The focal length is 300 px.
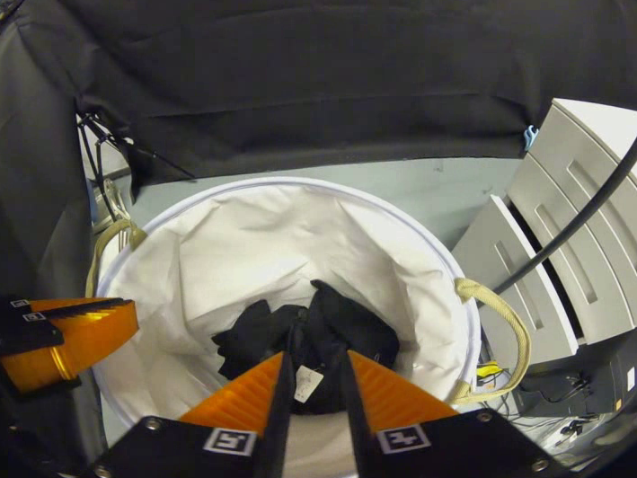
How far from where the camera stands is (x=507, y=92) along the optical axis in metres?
0.762

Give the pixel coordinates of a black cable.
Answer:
(602, 192)

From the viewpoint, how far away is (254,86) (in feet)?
2.333

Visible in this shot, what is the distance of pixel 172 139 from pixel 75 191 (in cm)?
39.3

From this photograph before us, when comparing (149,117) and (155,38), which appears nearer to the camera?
(155,38)

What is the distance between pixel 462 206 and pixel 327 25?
0.779 m

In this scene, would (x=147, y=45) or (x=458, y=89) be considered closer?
(x=147, y=45)

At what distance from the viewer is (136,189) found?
1005 mm

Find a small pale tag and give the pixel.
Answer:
[306,385]

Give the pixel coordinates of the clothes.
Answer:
(319, 326)

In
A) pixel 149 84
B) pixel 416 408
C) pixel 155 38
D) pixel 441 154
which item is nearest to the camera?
pixel 416 408

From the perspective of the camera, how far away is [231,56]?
23.74 inches

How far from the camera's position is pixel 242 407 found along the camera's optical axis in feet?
0.298

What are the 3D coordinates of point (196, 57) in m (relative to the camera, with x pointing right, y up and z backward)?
(-0.331, 0.556, -0.581)

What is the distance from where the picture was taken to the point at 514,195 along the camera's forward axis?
0.471 meters

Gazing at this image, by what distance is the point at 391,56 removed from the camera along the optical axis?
2.176ft

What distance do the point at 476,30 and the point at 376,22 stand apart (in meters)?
0.335

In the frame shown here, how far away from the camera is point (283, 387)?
108 millimetres

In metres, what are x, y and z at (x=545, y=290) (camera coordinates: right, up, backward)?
(0.403, -0.110, -0.388)

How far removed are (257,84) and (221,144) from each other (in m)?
0.280
